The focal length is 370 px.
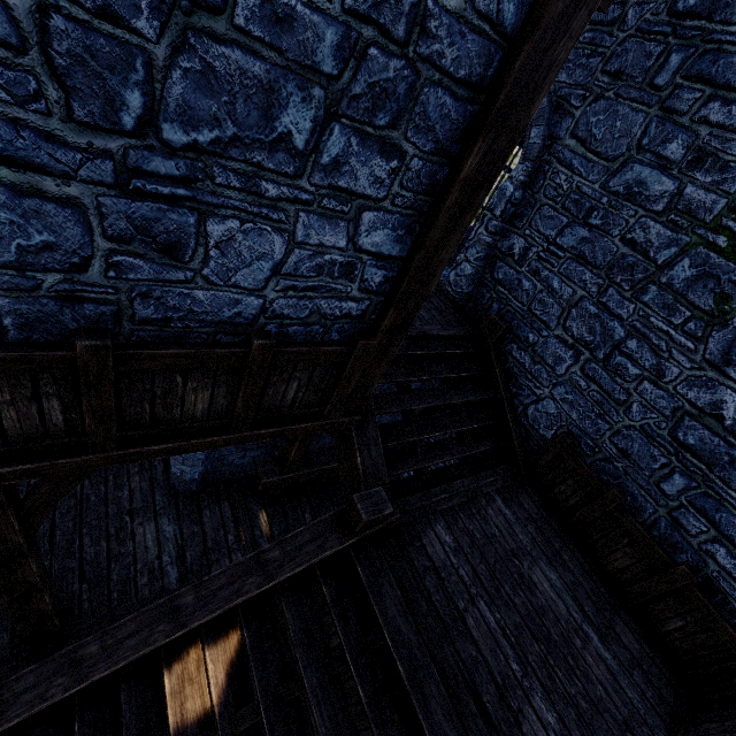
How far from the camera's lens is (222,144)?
1820 millimetres

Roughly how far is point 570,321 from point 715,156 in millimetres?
2301

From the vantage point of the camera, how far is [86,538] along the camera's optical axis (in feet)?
18.4

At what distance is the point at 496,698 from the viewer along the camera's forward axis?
139 inches

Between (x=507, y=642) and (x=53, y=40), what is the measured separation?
5570 millimetres

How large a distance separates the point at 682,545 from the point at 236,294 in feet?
18.9

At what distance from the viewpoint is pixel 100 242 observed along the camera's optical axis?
1893 millimetres

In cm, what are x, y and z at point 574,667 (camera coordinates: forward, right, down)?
(404, 226, 328)

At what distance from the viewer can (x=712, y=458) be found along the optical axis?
4.22 metres

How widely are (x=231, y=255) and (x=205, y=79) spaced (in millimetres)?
871

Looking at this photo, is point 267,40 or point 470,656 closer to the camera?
point 267,40

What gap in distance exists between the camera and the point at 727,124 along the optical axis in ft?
13.1

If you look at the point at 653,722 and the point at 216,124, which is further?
the point at 653,722

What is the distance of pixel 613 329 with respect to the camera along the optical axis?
4.98 m

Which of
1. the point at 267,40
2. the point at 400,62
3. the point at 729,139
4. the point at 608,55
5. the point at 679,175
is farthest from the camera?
the point at 608,55

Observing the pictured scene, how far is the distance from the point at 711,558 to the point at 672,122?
514 centimetres

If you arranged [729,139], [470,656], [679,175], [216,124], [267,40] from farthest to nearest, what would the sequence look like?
[679,175] → [729,139] → [470,656] → [216,124] → [267,40]

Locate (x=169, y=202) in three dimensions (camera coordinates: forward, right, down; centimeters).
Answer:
(190, -103, -85)

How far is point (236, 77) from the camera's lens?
5.45 feet

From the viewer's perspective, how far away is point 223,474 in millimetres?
6871

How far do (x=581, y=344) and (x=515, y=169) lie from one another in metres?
2.97

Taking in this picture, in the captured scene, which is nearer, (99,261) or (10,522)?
(99,261)

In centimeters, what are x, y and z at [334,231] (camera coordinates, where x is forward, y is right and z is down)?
(245, -23, -91)
